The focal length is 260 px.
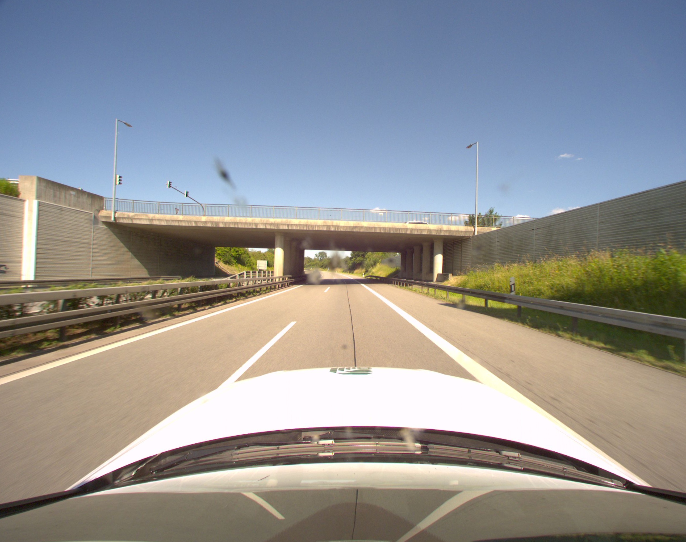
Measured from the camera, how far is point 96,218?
22790mm

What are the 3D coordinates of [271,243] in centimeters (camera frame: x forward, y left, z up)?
(3527, 976, 378)

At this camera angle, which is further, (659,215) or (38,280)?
(38,280)

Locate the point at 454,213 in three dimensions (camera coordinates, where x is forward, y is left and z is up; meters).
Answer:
(24.46, -10.66, 5.49)

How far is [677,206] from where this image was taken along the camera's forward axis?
9366mm

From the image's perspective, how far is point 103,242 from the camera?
23.5 meters

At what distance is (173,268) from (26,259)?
15.0 meters

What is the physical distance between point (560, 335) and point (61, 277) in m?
30.2

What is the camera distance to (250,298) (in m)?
16.0

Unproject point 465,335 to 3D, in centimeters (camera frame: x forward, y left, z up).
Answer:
(597, -286, -148)

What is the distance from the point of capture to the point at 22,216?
18.2m

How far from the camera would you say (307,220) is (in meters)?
24.0

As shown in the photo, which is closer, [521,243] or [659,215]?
[659,215]

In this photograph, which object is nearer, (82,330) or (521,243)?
(82,330)

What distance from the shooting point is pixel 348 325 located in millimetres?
7320

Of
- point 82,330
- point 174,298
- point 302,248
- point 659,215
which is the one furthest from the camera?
point 302,248

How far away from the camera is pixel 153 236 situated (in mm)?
29735

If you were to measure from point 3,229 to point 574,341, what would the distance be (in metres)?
29.8

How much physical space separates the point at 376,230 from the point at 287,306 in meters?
14.6

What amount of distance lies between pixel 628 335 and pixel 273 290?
20.6 m

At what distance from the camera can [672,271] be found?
24.9 ft

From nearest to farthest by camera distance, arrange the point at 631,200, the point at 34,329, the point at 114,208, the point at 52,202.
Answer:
the point at 34,329, the point at 631,200, the point at 52,202, the point at 114,208

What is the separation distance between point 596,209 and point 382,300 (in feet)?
37.0
